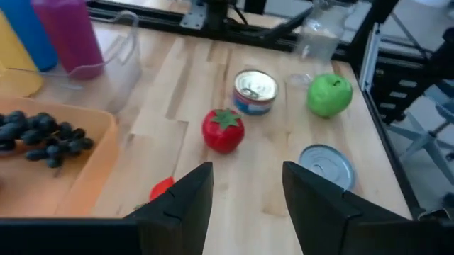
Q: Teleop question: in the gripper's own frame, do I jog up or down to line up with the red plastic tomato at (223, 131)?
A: down
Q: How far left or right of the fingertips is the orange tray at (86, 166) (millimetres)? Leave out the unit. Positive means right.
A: -171
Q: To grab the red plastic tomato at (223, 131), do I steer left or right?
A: left
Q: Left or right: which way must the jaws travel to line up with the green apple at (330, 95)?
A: right
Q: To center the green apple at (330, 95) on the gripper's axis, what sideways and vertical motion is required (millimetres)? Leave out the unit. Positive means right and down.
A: [168, 27]
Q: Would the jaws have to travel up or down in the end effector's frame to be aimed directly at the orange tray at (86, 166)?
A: down
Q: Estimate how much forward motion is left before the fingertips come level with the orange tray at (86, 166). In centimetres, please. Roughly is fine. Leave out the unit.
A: 13
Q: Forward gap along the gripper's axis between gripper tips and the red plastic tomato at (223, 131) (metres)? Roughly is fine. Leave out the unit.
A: 0.21
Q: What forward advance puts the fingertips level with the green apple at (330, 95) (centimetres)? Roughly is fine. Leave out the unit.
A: 31
